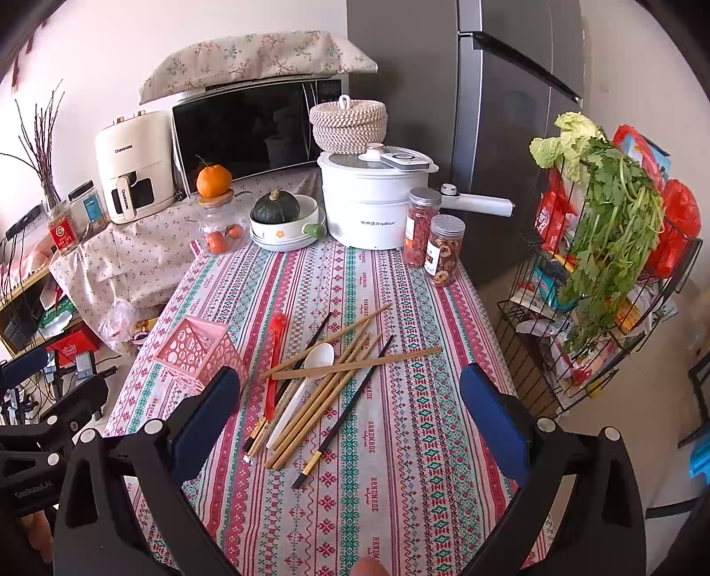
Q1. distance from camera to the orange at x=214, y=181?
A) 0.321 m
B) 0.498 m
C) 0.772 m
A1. B

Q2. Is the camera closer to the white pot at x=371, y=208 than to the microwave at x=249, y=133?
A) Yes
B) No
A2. A

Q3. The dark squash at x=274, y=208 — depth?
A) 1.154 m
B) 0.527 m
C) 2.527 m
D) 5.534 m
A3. B

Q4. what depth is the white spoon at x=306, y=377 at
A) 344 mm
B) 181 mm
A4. A

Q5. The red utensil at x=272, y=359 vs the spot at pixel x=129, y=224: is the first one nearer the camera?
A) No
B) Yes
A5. B

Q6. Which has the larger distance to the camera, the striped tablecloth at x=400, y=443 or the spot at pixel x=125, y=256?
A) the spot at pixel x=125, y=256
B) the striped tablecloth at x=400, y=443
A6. A

